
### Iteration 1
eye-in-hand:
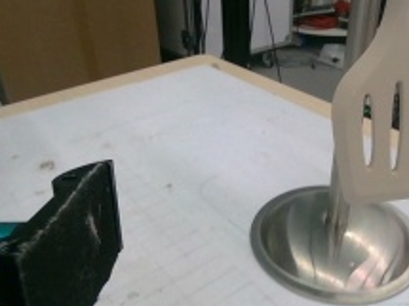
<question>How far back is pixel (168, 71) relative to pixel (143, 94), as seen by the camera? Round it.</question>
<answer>0.13 m</answer>
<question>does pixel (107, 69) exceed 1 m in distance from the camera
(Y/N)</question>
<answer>Y</answer>

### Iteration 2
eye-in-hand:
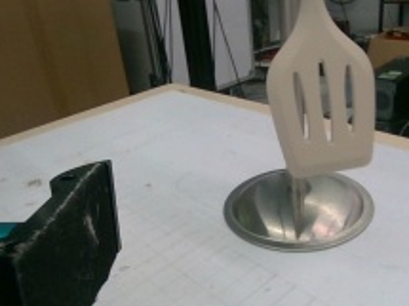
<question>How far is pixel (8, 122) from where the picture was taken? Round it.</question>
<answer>1.96 m</answer>
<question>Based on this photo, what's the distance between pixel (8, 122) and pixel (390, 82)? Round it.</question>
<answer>1.68 m</answer>
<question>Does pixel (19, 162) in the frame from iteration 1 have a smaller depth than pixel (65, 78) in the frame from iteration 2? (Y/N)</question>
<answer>Y</answer>
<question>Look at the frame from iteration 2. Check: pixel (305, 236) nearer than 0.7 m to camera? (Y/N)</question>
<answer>Y</answer>
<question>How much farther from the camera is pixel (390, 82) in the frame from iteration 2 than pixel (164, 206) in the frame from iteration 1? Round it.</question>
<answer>1.20 m</answer>
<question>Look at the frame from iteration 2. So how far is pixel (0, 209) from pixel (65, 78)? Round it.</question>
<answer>1.64 m</answer>
